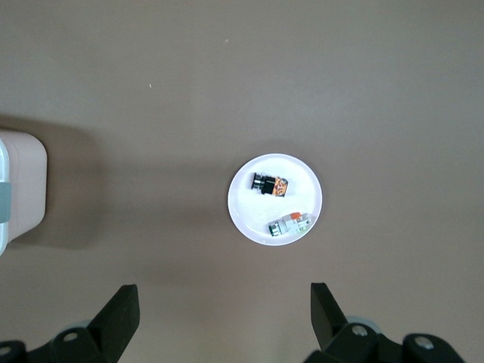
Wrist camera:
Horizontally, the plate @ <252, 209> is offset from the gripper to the right.
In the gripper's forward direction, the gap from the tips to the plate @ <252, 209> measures 0.401 m.
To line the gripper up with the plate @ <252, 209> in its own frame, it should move 0.032 m right and 0.039 m down.
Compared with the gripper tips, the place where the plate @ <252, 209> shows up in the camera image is higher.
